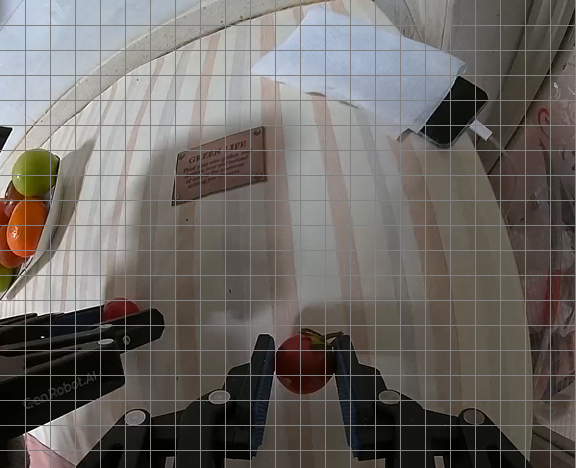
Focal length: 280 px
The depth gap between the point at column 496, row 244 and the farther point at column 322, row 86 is 5.4 cm.
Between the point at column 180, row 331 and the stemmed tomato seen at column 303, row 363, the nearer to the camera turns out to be the stemmed tomato seen at column 303, row 363.
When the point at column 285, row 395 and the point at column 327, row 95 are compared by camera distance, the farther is the point at column 327, row 95.
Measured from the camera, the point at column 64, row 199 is 25.8 cm away.
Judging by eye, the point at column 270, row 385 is 9.7 cm from the camera.
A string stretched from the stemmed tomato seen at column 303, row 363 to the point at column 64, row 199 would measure 32.7 cm.
